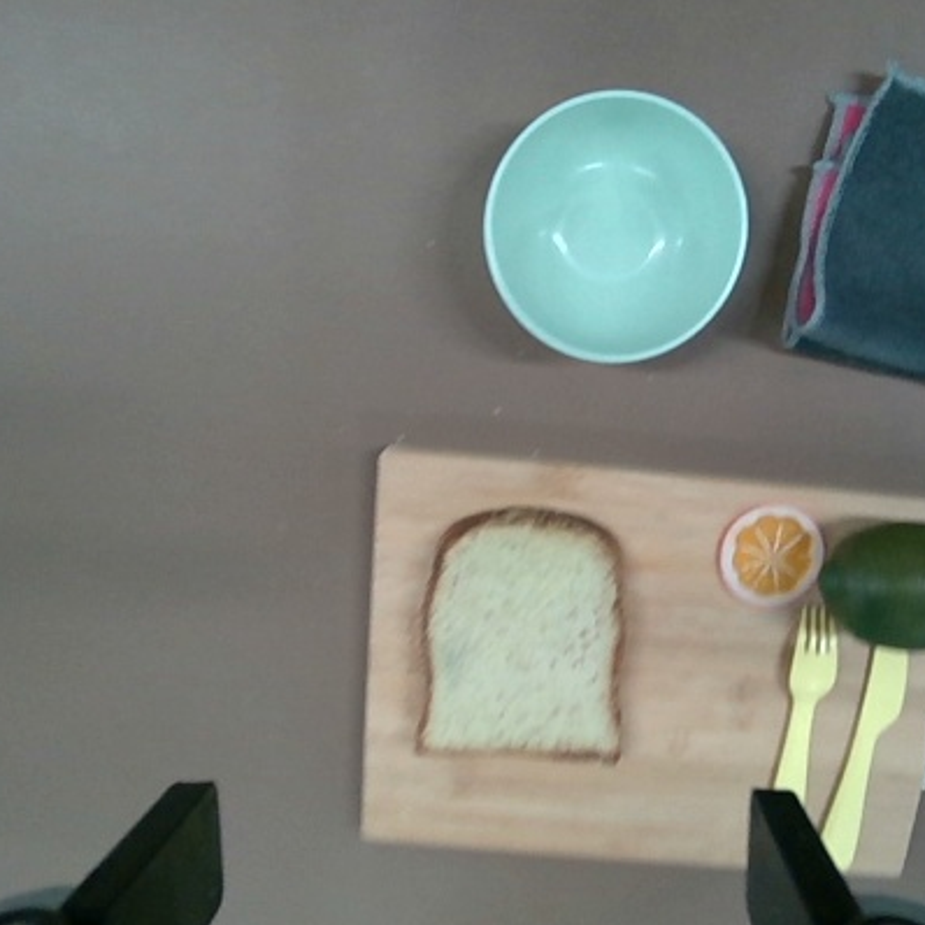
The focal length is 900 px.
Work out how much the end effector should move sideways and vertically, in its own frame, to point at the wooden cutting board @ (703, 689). Right 4.0 in; down 3.9 in.
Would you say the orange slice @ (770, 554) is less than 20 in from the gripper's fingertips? Yes.
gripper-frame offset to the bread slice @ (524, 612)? Left 0.1 in; down 2.0 in; forward 13.1 in.
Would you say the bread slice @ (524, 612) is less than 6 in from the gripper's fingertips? No.
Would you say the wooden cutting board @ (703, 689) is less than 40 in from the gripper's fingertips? Yes.
